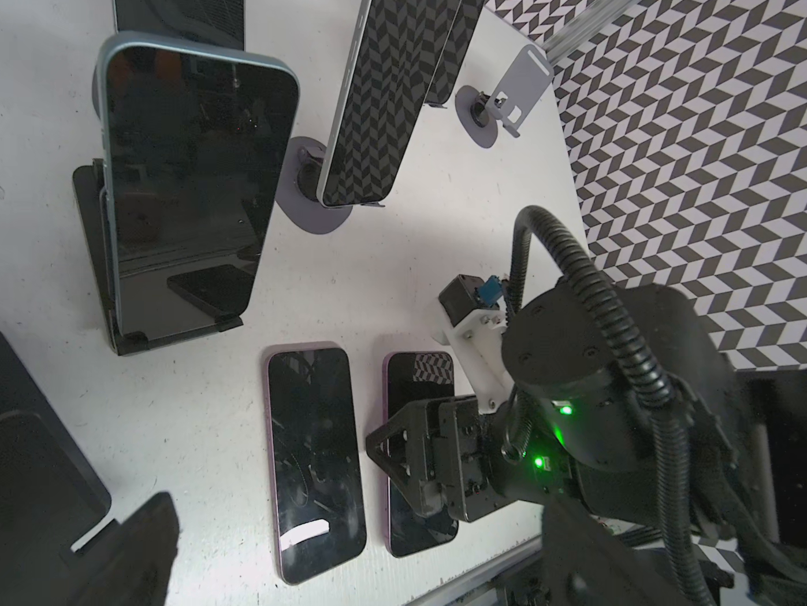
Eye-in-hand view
**Give the straight-line distance between the black phone stand at pixel (88, 213) and the tool tip. Round it. Don't use digits.**
Twenty-four centimetres

